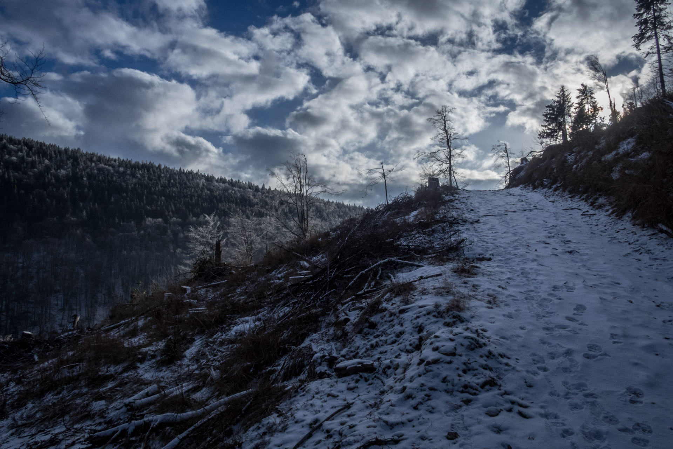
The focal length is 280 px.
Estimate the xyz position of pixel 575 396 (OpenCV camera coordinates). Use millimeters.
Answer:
(2373, 1706, 2785)

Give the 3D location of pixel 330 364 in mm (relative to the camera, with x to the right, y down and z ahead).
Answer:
(-89, 2023, 4066)

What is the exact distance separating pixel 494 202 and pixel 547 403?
14.5 metres

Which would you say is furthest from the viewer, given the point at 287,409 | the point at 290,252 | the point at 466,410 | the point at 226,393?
the point at 290,252

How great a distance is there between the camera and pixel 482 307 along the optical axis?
4.43 metres

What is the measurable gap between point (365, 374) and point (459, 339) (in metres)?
1.27

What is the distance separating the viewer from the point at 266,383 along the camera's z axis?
155 inches

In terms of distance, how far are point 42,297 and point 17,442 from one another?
106m

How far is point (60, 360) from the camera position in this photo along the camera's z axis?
616cm

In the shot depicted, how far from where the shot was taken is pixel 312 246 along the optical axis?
1213cm

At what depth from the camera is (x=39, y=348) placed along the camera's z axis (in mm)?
8094

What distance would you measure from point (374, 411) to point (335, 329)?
6.89 ft

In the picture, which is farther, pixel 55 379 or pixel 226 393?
pixel 55 379

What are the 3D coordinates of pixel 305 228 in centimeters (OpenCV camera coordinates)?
(-238, 32, 2130)

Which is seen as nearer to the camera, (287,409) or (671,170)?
(287,409)

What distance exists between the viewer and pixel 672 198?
258 inches

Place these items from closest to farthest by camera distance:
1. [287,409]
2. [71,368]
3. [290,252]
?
[287,409] → [71,368] → [290,252]

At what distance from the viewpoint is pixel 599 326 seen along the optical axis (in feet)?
12.8

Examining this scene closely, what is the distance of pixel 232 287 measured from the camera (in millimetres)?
9531

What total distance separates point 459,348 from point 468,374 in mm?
312

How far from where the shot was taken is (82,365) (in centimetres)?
605

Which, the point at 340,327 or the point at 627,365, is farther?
the point at 340,327

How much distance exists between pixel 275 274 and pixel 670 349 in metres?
8.71
